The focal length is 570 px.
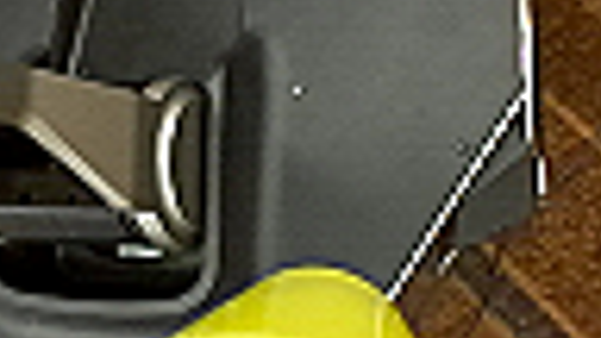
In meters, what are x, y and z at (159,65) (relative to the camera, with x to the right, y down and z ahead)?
(-0.125, -0.093, 0.520)

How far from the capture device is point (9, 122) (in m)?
0.302

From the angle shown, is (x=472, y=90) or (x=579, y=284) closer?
(x=472, y=90)

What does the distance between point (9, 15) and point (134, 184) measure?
308 millimetres

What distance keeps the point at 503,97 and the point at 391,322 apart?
0.285 m

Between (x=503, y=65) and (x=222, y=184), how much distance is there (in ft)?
0.746

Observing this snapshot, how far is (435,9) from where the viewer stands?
0.424 m

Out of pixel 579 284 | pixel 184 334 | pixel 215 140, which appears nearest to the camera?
pixel 184 334

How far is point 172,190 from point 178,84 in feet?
0.282

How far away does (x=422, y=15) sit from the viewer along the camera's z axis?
42.6 cm

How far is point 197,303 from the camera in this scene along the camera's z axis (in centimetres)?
43.7

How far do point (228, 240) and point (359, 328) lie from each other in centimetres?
30.5

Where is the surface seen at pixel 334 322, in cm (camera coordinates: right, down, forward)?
(0.9, 3.8, 13.8)

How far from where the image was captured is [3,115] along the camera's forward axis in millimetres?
298

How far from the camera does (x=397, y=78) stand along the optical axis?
422mm

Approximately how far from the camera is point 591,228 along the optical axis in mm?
630

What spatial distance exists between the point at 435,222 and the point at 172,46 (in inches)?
11.23

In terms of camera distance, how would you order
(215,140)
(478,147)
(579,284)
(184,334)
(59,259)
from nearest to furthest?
1. (184,334)
2. (478,147)
3. (215,140)
4. (59,259)
5. (579,284)

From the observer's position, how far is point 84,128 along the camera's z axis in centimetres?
33.7

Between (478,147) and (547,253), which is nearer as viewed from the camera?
(478,147)

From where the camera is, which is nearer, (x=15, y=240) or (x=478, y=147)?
(x=478, y=147)

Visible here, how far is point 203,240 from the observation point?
44.3 cm

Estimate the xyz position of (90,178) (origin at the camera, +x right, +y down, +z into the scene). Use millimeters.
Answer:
(-125, 6, 351)
